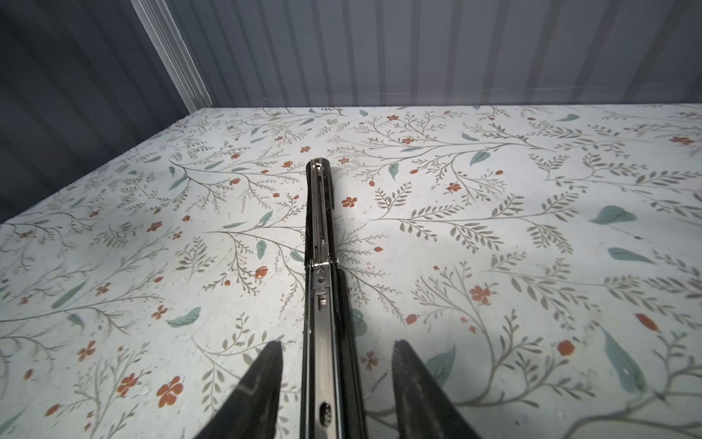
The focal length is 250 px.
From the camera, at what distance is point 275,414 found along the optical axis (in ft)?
0.28

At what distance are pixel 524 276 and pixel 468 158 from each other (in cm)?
14.8

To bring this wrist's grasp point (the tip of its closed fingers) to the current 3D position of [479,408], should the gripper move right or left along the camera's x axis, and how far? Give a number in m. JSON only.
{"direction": "right", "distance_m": 0.076}

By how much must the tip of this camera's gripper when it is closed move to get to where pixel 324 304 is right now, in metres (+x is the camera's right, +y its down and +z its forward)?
(-0.008, 0.004, 0.065)

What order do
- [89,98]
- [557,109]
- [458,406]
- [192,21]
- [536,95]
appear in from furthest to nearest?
[192,21]
[89,98]
[536,95]
[557,109]
[458,406]

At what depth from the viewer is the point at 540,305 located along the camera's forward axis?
0.520 feet

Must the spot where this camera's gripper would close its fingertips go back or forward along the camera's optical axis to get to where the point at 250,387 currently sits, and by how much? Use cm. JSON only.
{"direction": "back", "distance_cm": 2.6}

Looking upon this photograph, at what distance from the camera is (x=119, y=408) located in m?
0.16

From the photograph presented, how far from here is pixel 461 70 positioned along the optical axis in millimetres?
390

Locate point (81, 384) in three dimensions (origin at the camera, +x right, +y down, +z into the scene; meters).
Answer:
(-0.183, 0.114, 0.175)

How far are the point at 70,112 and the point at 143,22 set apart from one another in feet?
0.78

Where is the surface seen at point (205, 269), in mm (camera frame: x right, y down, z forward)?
(-125, 49, 232)

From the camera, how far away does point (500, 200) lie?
0.23m

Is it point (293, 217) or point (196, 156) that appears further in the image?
point (196, 156)

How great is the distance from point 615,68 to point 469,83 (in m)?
0.17

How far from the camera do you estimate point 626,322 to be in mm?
144

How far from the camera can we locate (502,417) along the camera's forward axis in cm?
12.5

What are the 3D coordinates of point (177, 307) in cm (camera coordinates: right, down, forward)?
(-13.6, 7.4, 20.8)

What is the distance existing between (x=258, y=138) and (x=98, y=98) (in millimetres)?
354

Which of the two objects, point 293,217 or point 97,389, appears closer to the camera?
point 97,389

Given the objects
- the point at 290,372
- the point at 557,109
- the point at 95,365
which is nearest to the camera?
the point at 290,372

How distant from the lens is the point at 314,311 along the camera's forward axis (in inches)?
6.11

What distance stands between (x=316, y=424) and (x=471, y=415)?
0.373 ft

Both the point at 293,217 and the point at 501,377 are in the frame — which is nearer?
the point at 501,377

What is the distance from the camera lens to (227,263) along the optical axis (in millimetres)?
233

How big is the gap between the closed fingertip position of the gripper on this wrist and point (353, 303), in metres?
0.09

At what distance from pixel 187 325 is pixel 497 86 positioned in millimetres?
493
